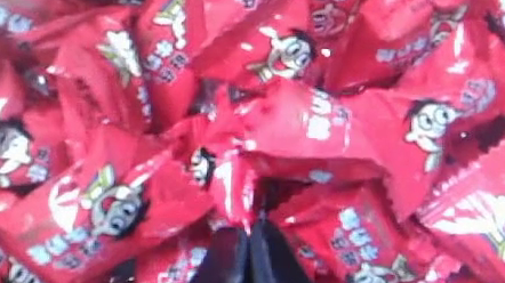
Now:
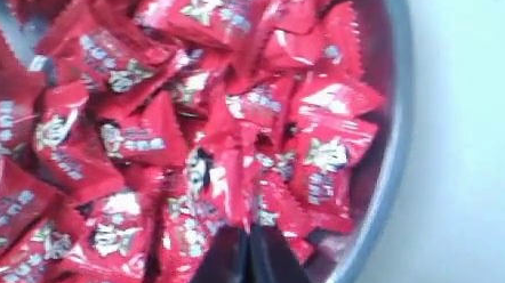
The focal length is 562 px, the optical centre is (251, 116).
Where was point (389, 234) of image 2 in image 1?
out of view
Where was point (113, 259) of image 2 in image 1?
out of view
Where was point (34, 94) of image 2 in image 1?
hidden
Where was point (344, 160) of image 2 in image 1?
out of view
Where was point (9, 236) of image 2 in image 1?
out of view
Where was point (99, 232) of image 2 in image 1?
out of view
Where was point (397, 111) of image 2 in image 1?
out of view
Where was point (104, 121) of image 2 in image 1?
out of view
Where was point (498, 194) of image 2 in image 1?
out of view
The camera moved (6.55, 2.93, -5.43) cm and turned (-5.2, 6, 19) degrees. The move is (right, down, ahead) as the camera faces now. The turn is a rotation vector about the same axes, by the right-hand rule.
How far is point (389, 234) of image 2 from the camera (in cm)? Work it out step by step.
In image 1: out of view, so can't triangulate
Estimated depth: about 25.0 cm
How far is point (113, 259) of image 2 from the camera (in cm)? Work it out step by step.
In image 1: out of view, so can't triangulate
Estimated depth: about 19.8 cm
